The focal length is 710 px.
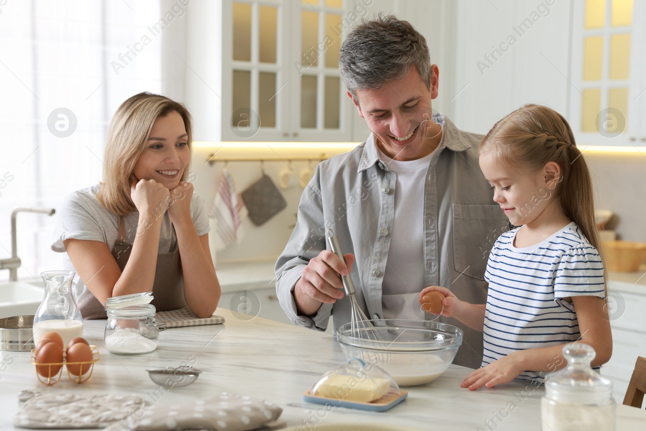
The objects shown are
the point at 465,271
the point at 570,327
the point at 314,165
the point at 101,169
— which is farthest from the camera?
the point at 314,165

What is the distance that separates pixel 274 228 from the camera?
373 cm

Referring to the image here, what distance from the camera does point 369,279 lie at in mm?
1652

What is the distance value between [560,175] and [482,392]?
0.46m

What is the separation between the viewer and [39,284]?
2918mm

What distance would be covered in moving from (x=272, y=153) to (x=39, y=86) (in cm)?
118

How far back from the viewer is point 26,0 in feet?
9.34

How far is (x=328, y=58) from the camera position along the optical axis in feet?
11.3

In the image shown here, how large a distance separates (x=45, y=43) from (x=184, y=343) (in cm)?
191

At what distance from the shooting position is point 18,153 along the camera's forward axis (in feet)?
9.45

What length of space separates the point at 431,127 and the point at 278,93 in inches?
64.5

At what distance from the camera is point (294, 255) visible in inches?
67.9

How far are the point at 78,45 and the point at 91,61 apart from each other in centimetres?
8

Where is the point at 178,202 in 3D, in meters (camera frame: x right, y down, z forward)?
(-0.39, -0.03, 1.92)

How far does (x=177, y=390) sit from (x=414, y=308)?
632mm

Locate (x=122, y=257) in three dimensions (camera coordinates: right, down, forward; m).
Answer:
(-0.53, 0.11, 1.87)

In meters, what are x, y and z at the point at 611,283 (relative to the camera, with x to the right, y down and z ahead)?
(1.21, 0.29, 2.95)

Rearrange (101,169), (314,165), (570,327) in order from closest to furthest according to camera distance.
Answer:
(570,327) → (101,169) → (314,165)

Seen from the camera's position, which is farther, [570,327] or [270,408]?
[570,327]

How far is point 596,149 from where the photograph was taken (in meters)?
3.49

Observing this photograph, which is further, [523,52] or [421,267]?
[523,52]

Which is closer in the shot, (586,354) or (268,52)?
(586,354)

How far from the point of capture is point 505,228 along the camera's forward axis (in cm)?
169
